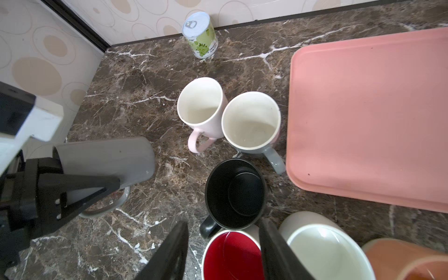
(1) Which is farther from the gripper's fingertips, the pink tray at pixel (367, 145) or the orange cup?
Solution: the pink tray
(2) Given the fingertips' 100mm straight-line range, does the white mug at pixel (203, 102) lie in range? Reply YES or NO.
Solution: NO
